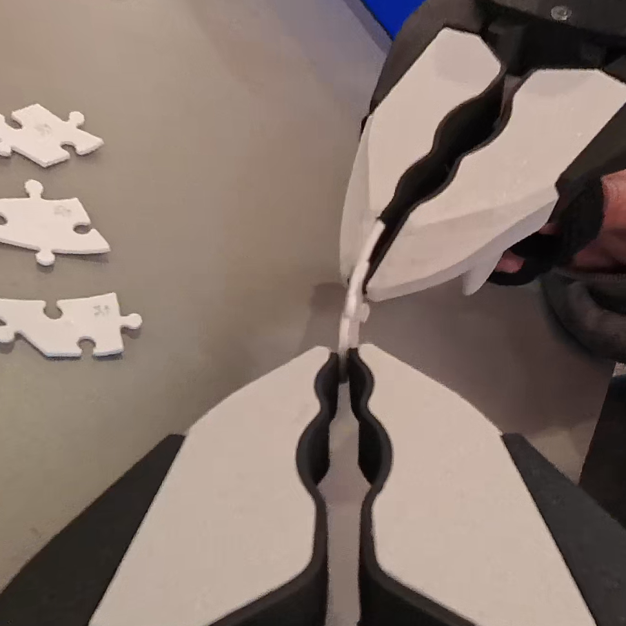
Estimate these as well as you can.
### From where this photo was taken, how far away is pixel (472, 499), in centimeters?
7.6 cm

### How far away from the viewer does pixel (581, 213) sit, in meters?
0.162 m

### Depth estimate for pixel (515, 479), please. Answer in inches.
3.1 in

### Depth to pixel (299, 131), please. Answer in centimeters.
30.0 cm

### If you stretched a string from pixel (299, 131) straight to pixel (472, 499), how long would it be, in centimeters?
25.7 cm

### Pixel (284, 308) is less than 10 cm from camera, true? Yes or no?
no

